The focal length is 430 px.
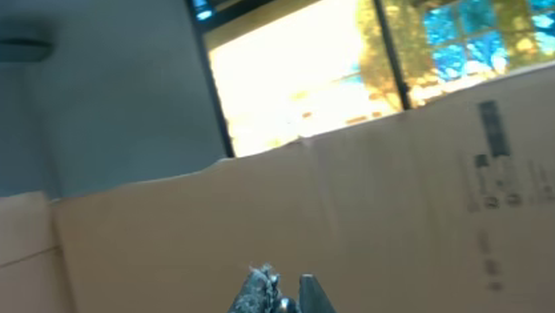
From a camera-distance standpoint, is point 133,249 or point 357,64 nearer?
point 133,249

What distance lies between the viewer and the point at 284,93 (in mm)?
3105

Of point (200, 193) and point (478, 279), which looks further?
point (200, 193)

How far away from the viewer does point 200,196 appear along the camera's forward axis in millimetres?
767

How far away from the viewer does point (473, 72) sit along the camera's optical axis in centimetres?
253.7

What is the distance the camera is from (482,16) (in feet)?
8.06

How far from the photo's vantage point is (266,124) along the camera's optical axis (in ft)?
10.49

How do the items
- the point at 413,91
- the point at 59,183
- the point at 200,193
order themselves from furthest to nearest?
the point at 59,183, the point at 413,91, the point at 200,193

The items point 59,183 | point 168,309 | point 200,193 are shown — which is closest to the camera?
point 200,193

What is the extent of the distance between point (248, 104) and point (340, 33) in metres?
0.87

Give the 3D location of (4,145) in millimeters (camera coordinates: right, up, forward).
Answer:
(-2591, 105, 4171)

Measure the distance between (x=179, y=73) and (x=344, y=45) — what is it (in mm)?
1328

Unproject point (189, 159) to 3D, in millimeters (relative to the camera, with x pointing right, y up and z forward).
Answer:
(-684, -18, 3418)

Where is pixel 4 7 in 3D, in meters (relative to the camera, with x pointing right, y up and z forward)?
(-2.401, 1.315, 3.800)

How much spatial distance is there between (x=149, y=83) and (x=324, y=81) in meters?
1.48

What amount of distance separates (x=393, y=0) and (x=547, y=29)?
897 mm

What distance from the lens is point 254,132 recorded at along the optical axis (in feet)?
10.67

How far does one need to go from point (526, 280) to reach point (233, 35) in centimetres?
298.1

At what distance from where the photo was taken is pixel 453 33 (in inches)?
100.12

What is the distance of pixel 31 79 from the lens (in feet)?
13.85

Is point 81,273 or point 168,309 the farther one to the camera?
point 81,273

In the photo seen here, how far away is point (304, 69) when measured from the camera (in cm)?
300.6

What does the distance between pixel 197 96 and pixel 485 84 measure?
2.98 m
